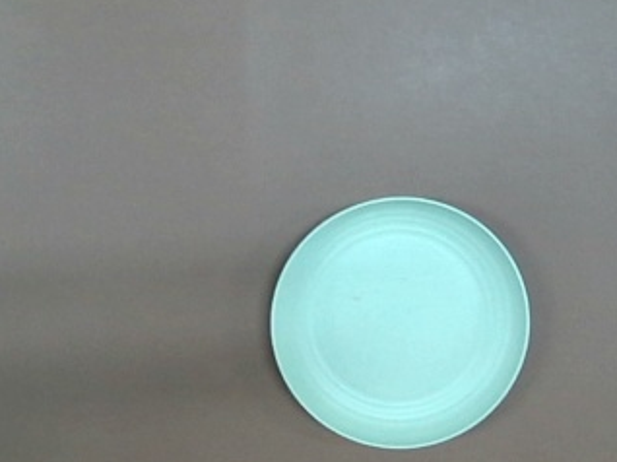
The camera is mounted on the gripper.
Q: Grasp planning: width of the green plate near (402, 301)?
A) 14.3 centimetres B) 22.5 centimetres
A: B
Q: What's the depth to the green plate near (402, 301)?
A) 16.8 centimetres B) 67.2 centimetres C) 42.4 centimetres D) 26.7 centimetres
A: B
